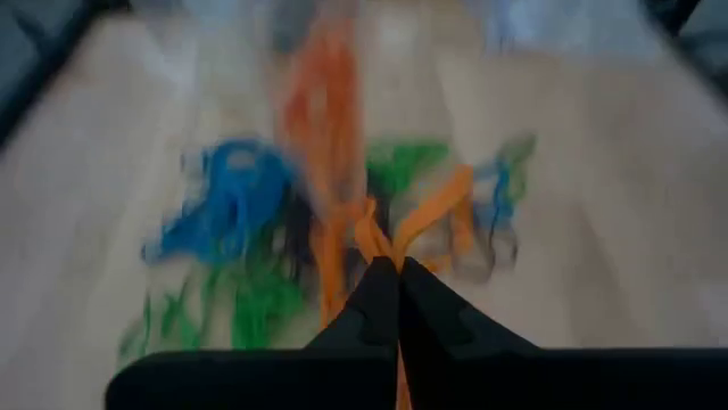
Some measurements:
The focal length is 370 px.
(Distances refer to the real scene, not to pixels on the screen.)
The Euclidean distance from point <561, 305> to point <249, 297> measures 21.4 centimetres.
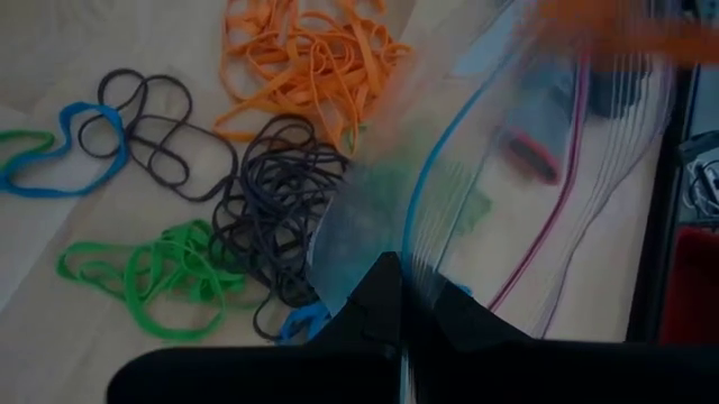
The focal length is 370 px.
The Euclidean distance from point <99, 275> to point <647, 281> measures 48.5 centimetres.
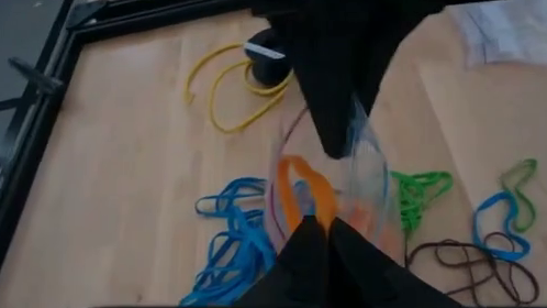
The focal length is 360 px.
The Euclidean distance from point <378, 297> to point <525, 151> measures 34.4 centimetres.
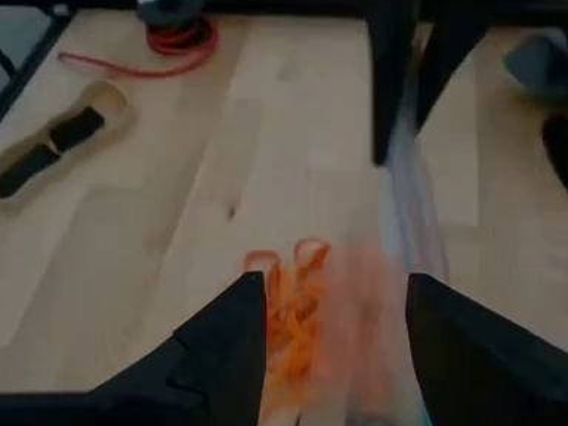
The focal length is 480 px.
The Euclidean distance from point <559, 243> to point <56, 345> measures 34.4 centimetres.
